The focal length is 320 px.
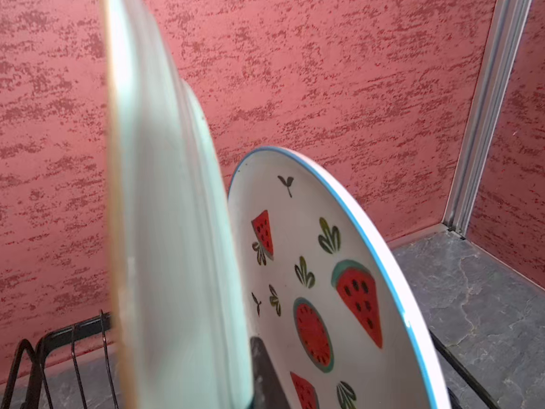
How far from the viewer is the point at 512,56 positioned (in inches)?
23.63

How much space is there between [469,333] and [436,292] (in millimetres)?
74

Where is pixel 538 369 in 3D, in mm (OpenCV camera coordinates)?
(350, 204, 518)

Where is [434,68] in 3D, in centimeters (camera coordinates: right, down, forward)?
(26.7, -21.6, 57.3)

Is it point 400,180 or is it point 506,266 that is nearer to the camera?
point 400,180

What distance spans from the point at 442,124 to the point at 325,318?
0.576m

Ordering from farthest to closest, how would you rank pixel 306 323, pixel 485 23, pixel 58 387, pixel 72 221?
pixel 485 23
pixel 58 387
pixel 72 221
pixel 306 323

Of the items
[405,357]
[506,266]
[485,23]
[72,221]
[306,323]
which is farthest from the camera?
[506,266]

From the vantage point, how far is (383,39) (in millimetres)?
494

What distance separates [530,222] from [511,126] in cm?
16.8

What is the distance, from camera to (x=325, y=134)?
20.84 inches

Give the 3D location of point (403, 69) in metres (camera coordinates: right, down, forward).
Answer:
(0.205, -0.205, 0.540)

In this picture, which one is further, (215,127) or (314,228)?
(215,127)

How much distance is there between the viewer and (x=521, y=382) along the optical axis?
50.3 centimetres

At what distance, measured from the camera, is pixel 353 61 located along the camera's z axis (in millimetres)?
488

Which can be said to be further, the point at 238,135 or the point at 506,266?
the point at 506,266

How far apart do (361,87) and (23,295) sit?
1.930 feet

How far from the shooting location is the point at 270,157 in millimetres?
194

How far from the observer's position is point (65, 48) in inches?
12.11

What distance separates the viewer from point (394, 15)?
484 mm

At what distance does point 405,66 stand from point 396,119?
0.084 metres

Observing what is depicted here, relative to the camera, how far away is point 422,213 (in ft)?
2.468

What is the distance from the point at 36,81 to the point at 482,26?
0.684 m
